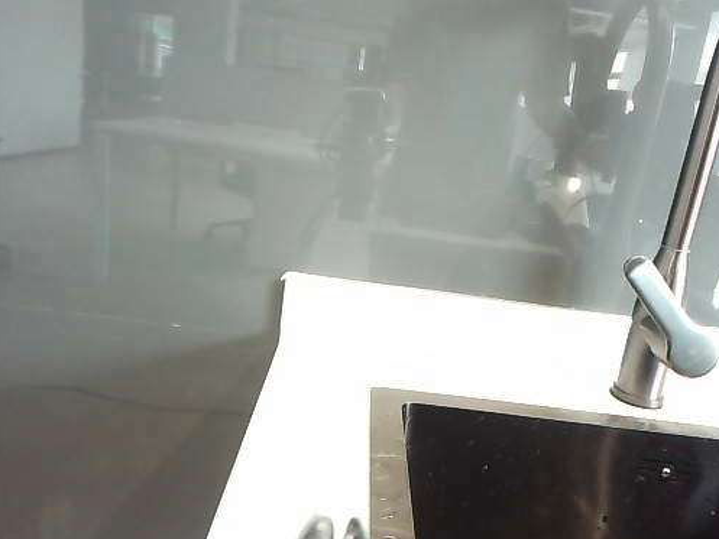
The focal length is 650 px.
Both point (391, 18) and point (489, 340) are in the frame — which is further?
point (489, 340)

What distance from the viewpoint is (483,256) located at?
63.7 centimetres

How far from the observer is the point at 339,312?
0.634 metres

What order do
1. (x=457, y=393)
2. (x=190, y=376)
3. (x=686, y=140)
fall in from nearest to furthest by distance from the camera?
(x=457, y=393), (x=686, y=140), (x=190, y=376)

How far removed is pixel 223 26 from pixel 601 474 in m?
0.493

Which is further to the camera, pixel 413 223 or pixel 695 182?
pixel 413 223

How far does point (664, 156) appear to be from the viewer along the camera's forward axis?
60.9cm

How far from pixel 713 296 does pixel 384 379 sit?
35.5 cm

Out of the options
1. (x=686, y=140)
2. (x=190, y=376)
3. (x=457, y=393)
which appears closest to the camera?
(x=457, y=393)

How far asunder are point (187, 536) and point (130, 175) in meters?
0.382

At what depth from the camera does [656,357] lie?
0.553 m

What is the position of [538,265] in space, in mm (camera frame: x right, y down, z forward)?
(177, -4, 638)

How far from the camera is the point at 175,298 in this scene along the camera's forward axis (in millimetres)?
645

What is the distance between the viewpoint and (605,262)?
636 millimetres

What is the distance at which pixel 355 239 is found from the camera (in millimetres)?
632

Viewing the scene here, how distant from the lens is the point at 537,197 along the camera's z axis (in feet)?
2.038

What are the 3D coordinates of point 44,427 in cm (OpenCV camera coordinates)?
(-31.3, 15.8, 67.8)

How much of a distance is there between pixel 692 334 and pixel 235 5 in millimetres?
468

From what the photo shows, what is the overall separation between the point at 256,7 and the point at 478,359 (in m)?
0.374

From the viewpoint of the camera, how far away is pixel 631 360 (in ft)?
1.872

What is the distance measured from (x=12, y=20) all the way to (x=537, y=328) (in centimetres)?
54.2

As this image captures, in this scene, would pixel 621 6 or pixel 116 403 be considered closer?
pixel 621 6

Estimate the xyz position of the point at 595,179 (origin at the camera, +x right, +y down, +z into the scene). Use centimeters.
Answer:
(22.5, -8.6, 61.6)
